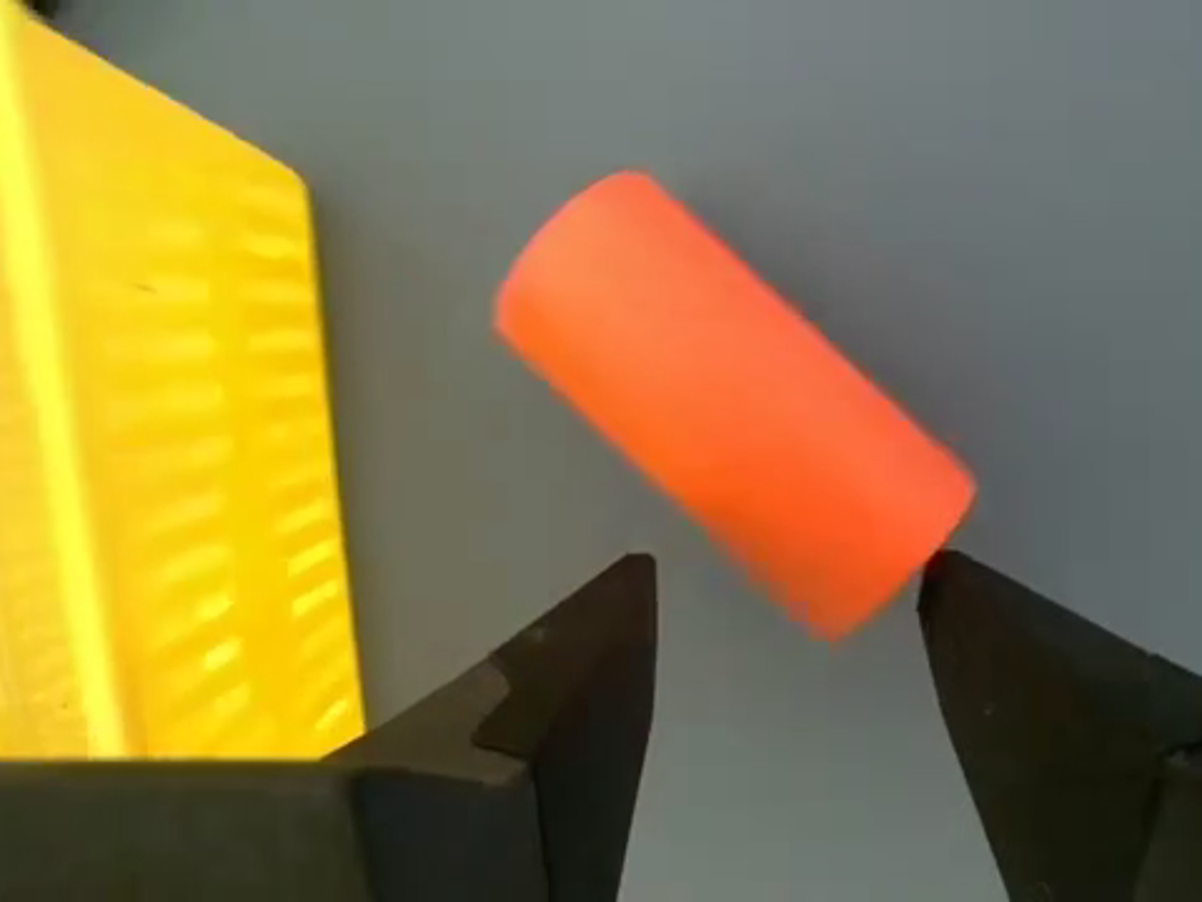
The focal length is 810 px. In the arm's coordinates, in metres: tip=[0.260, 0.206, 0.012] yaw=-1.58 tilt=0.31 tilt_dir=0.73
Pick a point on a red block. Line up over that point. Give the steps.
Red block: at (729, 399)
Where the gripper would land: (790, 600)
Error right in the picture ~ -0.006 m
Error up in the picture ~ 0.027 m
Picture right, in the arm's axes = (cos(yaw), sin(yaw)) = (cos(-1.58), sin(-1.58)) = (-0.009, -1.000)
Picture up, in the arm's axes = (-sin(yaw), cos(yaw)) = (1.000, -0.009)
Move = error right * picture right + error up * picture up = -0.006 * (-0.009, -1.000) + 0.027 * (1.000, -0.009) = (0.027, 0.006) m
Target = tip + move = (0.260, 0.206) + (0.027, 0.006) = (0.287, 0.212) m
Distance to move = sqrt(0.027**2 + 0.006**2) = 0.028 m
Lined up before the move (within 0.02 m)? 0.028 >= 0.02, so no
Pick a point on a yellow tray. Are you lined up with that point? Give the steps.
Yellow tray: at (123, 452)
Where the gripper would land: (790, 600)
Error right in the picture ~ -0.081 m
Error up in the picture ~ 0.020 m
Picture right, in the arm's axes = (cos(yaw), sin(yaw)) = (cos(-1.58), sin(-1.58)) = (-0.009, -1.000)
Picture up, in the arm's axes = (-sin(yaw), cos(yaw)) = (1.000, -0.009)
Move = error right * picture right + error up * picture up = -0.081 * (-0.009, -1.000) + 0.020 * (1.000, -0.009) = (0.021, 0.081) m
Target = tip + move = (0.260, 0.206) + (0.021, 0.081) = (0.281, 0.287) m
Distance to move = sqrt(0.021**2 + 0.081**2) = 0.084 m
Lined up (within 0.02 m)? 0.084 >= 0.02, so no
